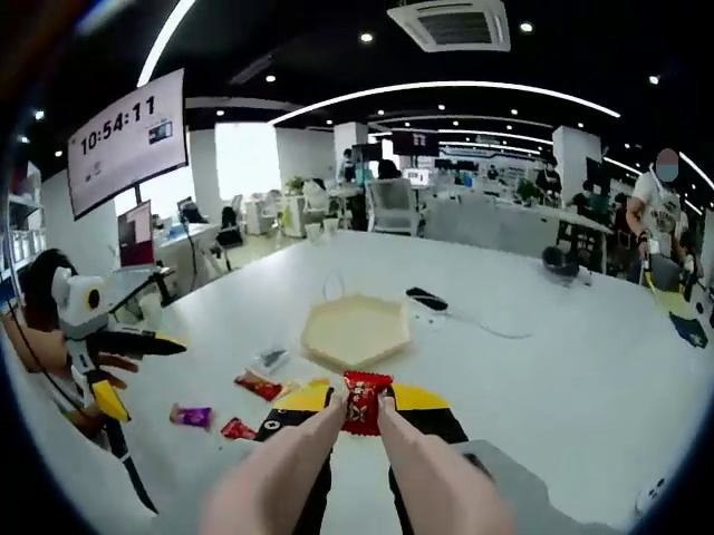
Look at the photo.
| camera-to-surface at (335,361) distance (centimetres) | 37.3 |
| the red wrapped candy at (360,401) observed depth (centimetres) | 11.2 |
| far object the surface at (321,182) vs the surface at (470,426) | surface at (321,182) |
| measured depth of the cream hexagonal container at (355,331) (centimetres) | 46.3 |
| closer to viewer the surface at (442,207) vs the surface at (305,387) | surface at (305,387) |
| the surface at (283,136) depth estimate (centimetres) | 498.4 |
